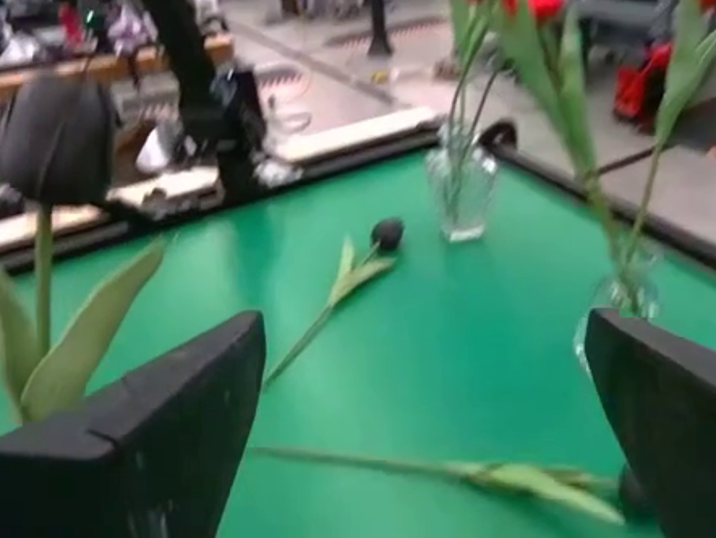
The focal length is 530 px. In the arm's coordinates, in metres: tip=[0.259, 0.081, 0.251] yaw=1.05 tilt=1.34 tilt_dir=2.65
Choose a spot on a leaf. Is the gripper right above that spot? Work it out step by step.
Leaf: pixel (13, 334)
Going straight down, the gripper lands: below the image
Gap right in the image ≈ -0.149 m
Gap up in the image ≈ 0.057 m
Image right, in the arm's axes = (cos(yaw), sin(yaw)) = (cos(1.05), sin(1.05)) = (0.498, 0.867)
Image up, in the arm's axes = (-sin(yaw), cos(yaw)) = (-0.867, 0.498)
Move = gap right × image right + gap up × image up = -0.149 × (0.498, 0.867) + 0.057 × (-0.867, 0.498) = (-0.124, -0.101) m
Target = tip + move = (0.259, 0.081) + (-0.124, -0.101) = (0.135, -0.020) m
Length of the move = √((-0.124)² + (-0.101)²) = 0.160 m
Lined up (within 0.02 m)? 0.160 ≥ 0.02, so no
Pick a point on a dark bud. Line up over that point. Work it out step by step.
Dark bud: pixel (55, 138)
Going straight down, the gripper lands: below the image
Gap right in the image ≈ -0.113 m
Gap up in the image ≈ 0.079 m
Image right, in the arm's axes = (cos(yaw), sin(yaw)) = (cos(1.05), sin(1.05)) = (0.498, 0.867)
Image up, in the arm's axes = (-sin(yaw), cos(yaw)) = (-0.867, 0.498)
Move = gap right × image right + gap up × image up = -0.113 × (0.498, 0.867) + 0.079 × (-0.867, 0.498) = (-0.125, -0.059) m
Target = tip + move = (0.259, 0.081) + (-0.125, -0.059) = (0.134, 0.022) m
Length of the move = √((-0.125)² + (-0.059)²) = 0.138 m
Lined up to begin with (within 0.02 m)? 0.138 ≥ 0.02, so no
